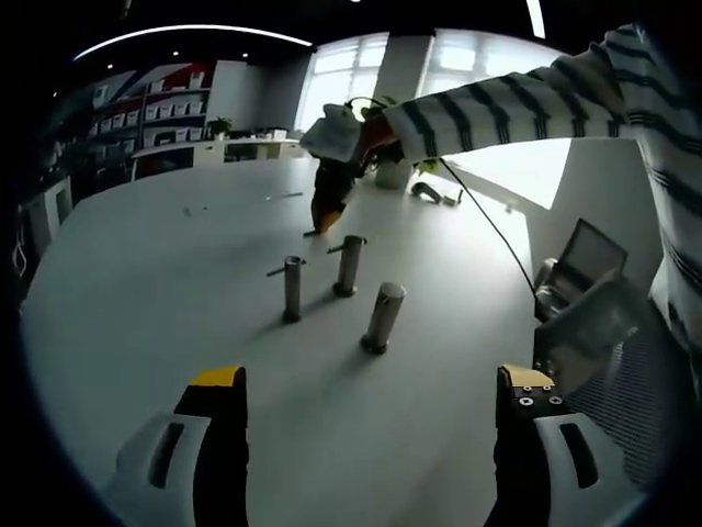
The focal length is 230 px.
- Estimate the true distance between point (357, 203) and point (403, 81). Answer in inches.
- 102.2 inches
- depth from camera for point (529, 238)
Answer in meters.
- 1.892 meters
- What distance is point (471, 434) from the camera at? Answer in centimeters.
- 13.8 centimeters
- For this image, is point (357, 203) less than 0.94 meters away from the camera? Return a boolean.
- true
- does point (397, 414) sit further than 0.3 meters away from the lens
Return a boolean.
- false
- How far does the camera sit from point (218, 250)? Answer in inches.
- 10.7 inches
